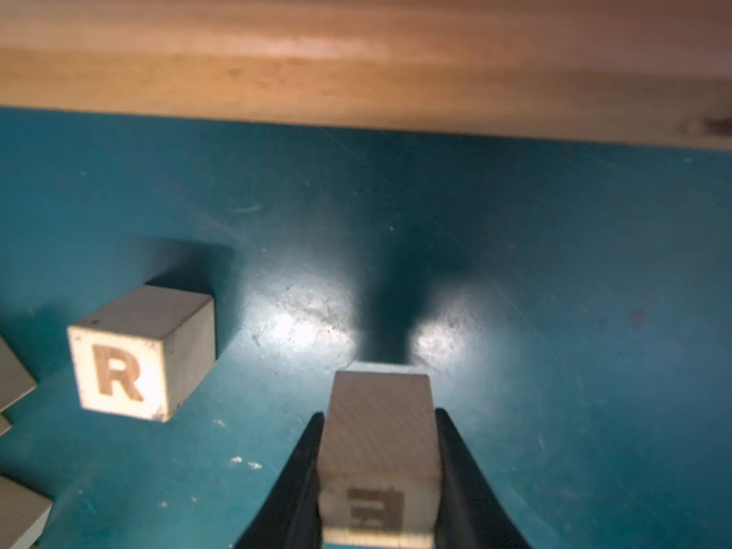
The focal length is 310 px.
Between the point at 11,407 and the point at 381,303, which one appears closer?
the point at 381,303

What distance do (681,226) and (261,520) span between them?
148mm

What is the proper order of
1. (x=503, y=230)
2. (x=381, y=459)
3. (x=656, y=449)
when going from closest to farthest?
(x=381, y=459) < (x=503, y=230) < (x=656, y=449)

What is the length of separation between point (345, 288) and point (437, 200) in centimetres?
4.6

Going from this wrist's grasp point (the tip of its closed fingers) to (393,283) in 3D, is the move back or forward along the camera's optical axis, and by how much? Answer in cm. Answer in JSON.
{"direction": "forward", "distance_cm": 2.1}

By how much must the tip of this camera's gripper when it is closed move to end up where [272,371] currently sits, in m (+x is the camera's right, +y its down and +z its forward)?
(-0.046, -0.009, 0.038)

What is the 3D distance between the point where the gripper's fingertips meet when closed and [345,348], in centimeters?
4.0

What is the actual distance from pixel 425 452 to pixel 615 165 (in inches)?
4.02

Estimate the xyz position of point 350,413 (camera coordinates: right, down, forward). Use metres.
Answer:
(-0.004, 0.034, 0.084)

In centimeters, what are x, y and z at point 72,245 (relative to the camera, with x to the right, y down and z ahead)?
(-11.5, -1.1, 12.2)

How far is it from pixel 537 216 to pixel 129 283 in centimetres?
15.8

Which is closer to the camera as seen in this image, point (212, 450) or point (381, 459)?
point (381, 459)

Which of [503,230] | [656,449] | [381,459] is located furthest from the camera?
[656,449]

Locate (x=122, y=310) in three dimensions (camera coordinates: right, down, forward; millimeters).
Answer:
(-83, 11, 107)

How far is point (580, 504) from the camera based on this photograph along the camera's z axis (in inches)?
5.68

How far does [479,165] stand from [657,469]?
148 millimetres

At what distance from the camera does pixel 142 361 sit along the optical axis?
0.10 meters

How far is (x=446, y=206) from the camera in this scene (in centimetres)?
10.7

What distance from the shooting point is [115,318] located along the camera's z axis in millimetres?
103

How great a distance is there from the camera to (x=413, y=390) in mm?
90

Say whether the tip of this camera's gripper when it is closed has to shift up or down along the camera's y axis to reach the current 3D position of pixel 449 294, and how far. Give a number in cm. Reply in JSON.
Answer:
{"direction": "up", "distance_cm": 4.1}

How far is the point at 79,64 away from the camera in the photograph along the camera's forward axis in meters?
0.05

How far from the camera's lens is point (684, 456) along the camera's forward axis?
132 mm

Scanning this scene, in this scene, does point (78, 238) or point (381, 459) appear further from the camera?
point (78, 238)

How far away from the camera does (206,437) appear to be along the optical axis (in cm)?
14.8

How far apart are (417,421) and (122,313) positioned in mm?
102

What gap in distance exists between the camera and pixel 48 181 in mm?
115
